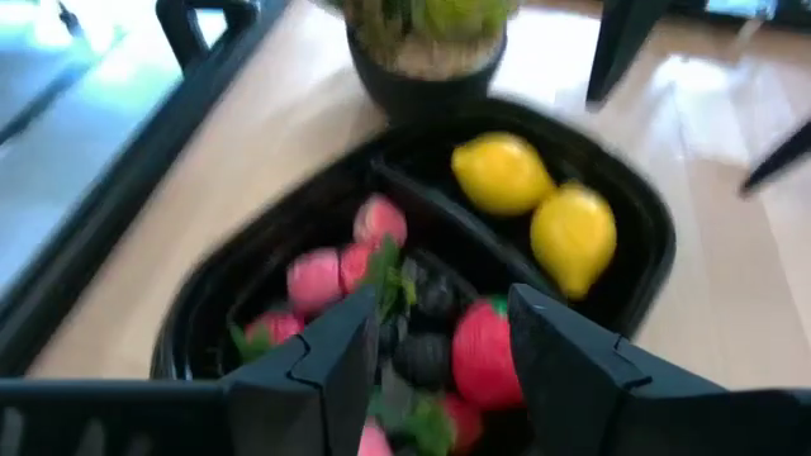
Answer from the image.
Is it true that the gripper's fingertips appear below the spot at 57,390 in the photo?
No.
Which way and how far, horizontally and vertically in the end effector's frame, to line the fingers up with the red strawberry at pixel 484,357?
2.2cm right; 5.5cm down.
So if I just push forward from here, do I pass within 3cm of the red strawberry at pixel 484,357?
No.
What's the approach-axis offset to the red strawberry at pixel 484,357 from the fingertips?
Approx. 5.0cm.
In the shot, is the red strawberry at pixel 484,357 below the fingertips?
Yes.
